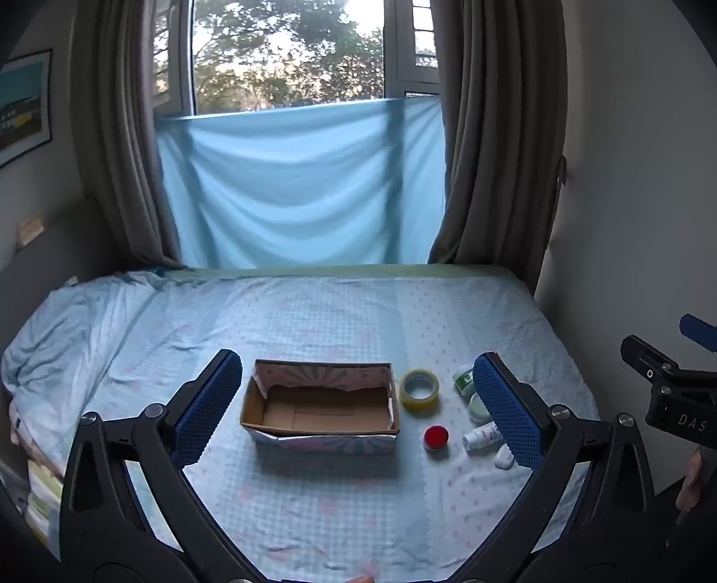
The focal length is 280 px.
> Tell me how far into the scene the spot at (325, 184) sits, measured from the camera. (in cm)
111.0 centimeters
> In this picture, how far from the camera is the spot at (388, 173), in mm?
1084 millimeters
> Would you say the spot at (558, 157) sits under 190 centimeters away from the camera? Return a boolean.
true
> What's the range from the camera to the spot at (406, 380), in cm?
63.3 centimeters
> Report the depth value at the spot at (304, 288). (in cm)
96.1 centimeters
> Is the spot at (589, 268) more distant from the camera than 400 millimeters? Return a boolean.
true
